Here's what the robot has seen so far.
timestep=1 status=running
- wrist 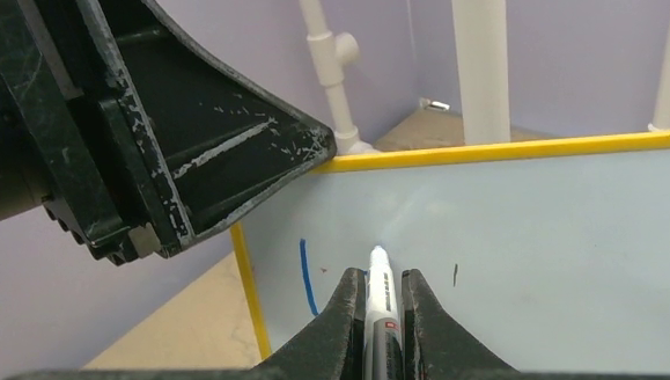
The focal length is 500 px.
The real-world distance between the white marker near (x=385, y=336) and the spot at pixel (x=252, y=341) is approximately 42.9 centimeters.
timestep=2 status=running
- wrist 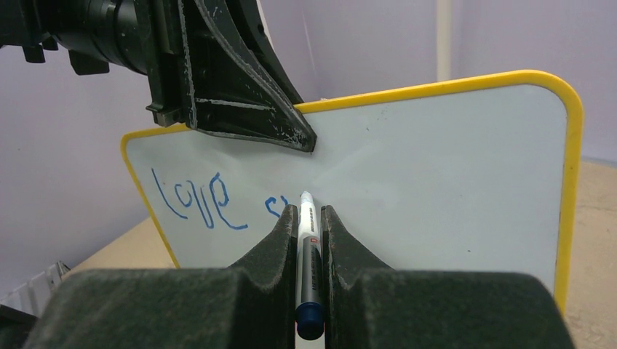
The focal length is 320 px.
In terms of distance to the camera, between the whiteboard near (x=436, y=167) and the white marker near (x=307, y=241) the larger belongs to the whiteboard.
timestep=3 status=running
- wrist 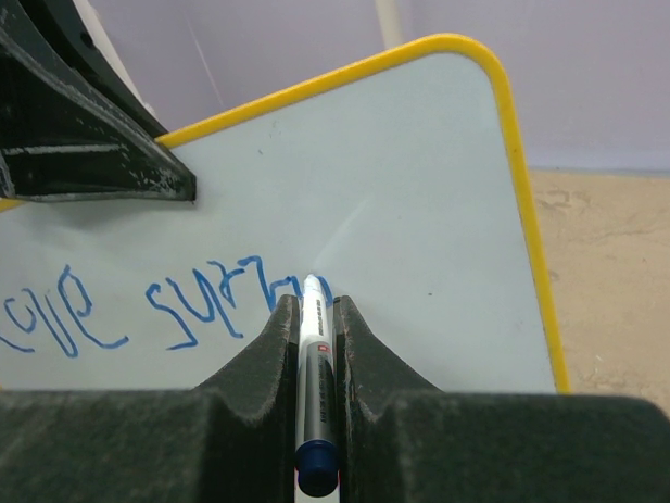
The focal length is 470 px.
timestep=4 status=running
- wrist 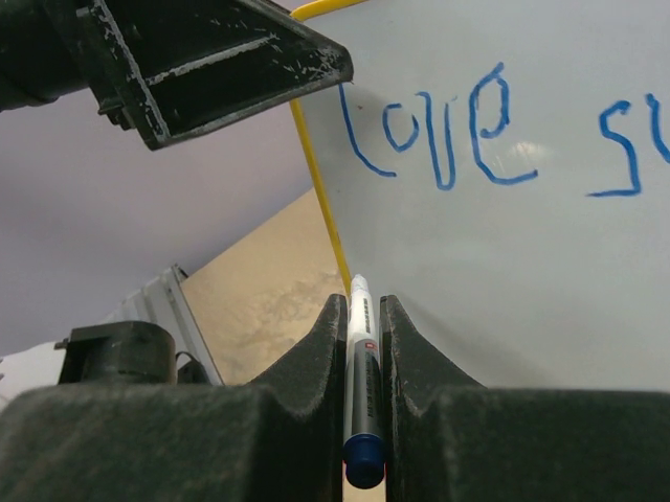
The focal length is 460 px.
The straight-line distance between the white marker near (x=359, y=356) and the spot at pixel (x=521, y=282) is 15.5 centimeters.
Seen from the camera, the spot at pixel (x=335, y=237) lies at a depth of 28.1 centimeters.
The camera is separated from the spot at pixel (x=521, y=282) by 23.6 centimeters.
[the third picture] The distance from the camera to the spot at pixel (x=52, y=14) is 20.0 centimeters.
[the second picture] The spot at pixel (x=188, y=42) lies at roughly 17.9 centimeters from the camera.
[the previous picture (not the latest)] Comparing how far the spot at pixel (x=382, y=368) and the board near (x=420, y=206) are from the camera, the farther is the board near (x=420, y=206).
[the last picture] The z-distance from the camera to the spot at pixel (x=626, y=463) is 3.3 centimeters.
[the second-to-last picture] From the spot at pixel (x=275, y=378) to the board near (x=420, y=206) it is 13.2 centimeters.
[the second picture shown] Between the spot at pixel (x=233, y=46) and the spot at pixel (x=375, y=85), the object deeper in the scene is the spot at pixel (x=375, y=85).
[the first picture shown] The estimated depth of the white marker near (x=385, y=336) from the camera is 11.0 centimeters.
